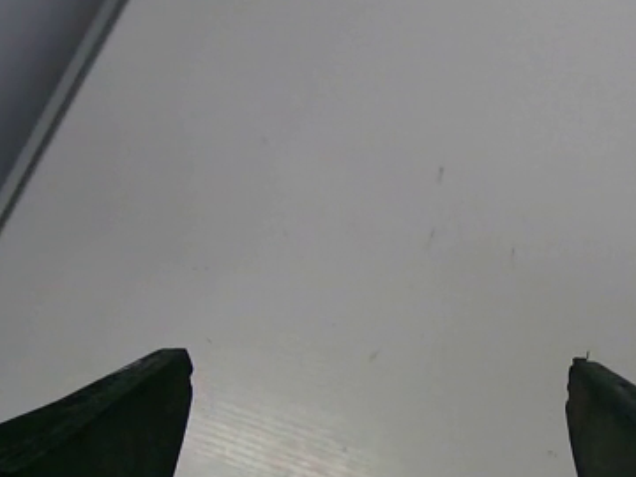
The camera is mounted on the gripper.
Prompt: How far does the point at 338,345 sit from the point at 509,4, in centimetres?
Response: The distance is about 35.0 centimetres.

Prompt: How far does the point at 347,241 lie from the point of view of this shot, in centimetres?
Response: It's about 53.0 centimetres away.

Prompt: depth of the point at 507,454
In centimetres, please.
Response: Approximately 46.2 centimetres.

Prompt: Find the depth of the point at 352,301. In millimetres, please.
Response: Close to 510 millimetres.

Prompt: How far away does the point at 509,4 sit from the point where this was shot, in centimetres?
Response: About 62.2 centimetres from the camera.

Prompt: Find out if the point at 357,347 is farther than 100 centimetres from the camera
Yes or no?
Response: No.

